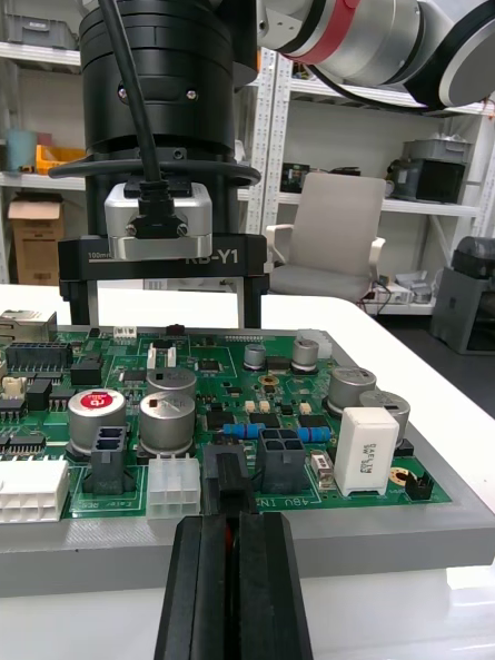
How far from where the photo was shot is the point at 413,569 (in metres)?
0.13

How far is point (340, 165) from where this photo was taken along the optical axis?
3.10m

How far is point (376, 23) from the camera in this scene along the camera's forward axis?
31.3 cm

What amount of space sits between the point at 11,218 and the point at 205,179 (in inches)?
93.70

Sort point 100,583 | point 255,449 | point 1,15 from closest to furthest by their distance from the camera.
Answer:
1. point 100,583
2. point 255,449
3. point 1,15

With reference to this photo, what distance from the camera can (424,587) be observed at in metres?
0.14

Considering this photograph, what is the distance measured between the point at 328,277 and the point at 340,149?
1273 mm

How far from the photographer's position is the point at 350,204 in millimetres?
2397

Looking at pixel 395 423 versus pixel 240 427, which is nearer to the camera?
pixel 395 423

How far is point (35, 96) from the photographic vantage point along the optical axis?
8.135ft

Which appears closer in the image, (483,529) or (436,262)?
(483,529)

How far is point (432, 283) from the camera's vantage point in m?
3.29

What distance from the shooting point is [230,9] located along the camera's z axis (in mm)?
262

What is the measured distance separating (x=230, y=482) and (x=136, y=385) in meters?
0.09

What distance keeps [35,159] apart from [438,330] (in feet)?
8.96

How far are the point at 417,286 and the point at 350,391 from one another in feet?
10.76

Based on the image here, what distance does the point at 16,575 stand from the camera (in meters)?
0.11

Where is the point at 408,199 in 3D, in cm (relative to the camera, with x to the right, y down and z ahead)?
(107.9, -87.3, 291.8)

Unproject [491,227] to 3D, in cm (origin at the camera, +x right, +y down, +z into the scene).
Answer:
(166.0, -69.9, 296.5)

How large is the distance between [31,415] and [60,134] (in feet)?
9.48

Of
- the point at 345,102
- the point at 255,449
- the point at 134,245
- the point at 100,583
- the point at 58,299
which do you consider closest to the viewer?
the point at 100,583

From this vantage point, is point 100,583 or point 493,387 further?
point 493,387

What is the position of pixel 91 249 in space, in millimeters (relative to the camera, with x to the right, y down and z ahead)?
(-84, -43, 234)
